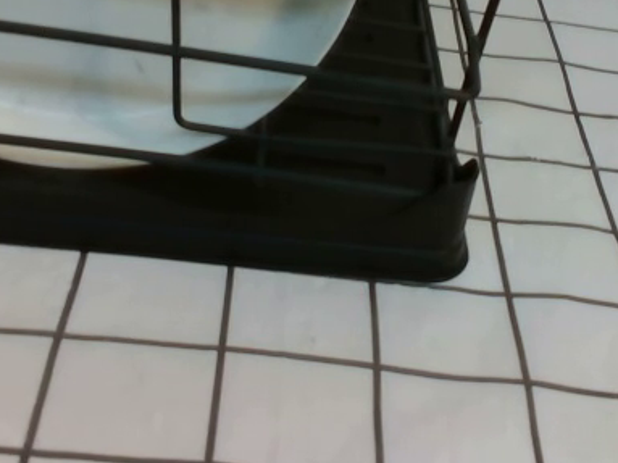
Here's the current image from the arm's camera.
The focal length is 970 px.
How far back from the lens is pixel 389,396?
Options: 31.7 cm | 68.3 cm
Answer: 31.7 cm
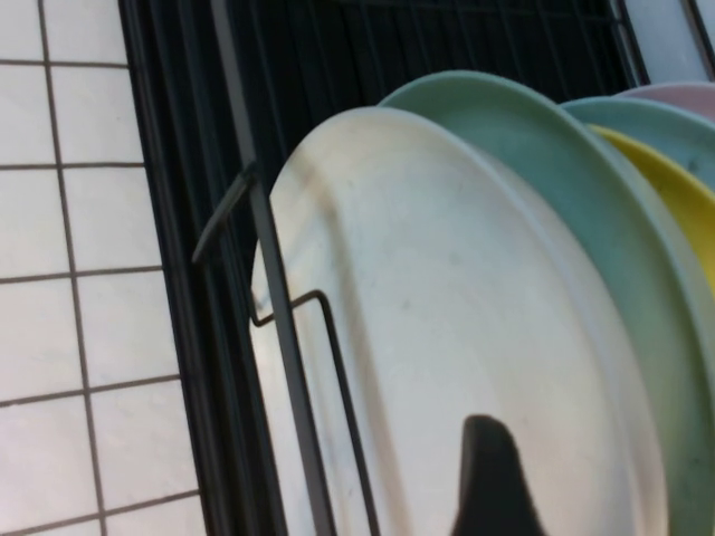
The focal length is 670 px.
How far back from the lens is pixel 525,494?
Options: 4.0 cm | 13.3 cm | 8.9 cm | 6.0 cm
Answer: 8.9 cm
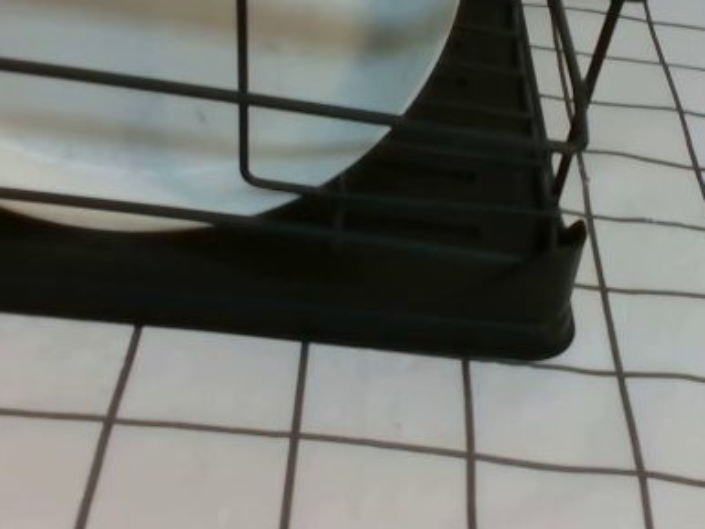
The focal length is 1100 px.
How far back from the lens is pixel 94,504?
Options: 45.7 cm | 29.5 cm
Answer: 29.5 cm
